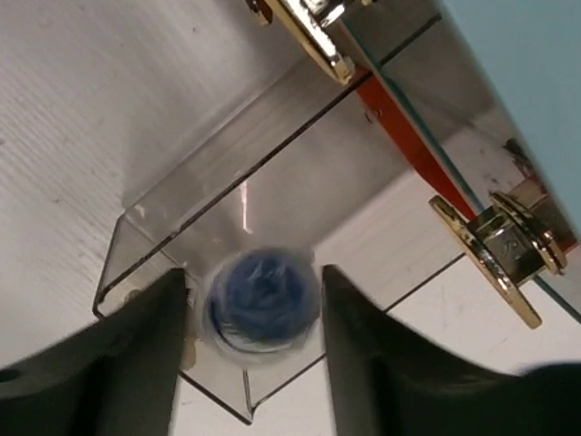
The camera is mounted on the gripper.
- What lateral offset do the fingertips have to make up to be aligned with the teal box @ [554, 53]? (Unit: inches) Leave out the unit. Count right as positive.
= +1.7
